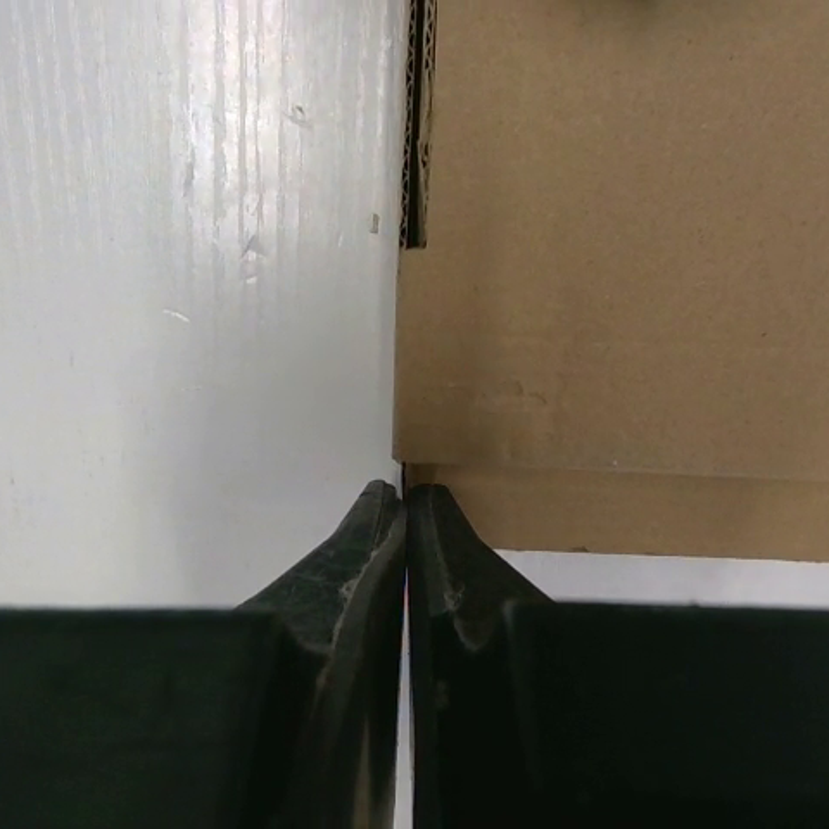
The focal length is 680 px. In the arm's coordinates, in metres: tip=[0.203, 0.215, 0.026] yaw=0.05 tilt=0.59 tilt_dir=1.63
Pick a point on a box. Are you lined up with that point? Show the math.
Box: at (686, 294)
Spot straight below the gripper: (408, 469)
Error right in the image ~ 0.050 m
Error up in the image ~ 0.046 m
Image right, in the arm's axes = (cos(yaw), sin(yaw)) = (cos(0.05), sin(0.05)) = (0.999, 0.050)
Image up, in the arm's axes = (-sin(yaw), cos(yaw)) = (-0.050, 0.999)
Move = error right * image right + error up * image up = 0.050 * (0.999, 0.050) + 0.046 * (-0.050, 0.999) = (0.048, 0.048) m
Goal = tip + move = (0.203, 0.215) + (0.048, 0.048) = (0.251, 0.263) m
Distance to move = sqrt(0.048**2 + 0.048**2) = 0.068 m
Lined up (within 0.02 m)? 0.068 >= 0.02, so no
